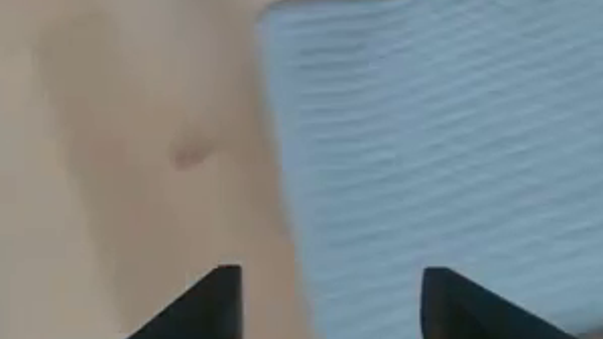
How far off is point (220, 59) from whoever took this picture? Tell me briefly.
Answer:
Estimated at 33.1 centimeters.
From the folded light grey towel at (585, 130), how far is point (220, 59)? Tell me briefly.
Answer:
~17.3 centimeters
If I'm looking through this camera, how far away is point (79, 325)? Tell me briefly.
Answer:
Its depth is about 27.1 centimeters.
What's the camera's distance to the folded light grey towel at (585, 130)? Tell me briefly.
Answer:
26.9 centimeters from the camera.
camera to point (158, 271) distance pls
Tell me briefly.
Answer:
About 27.7 centimeters.
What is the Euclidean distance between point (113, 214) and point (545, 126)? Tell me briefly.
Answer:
Around 19.2 centimeters.
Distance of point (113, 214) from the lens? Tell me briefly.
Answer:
29.6 centimeters or so.
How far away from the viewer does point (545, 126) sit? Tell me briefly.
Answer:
27.4 centimeters.
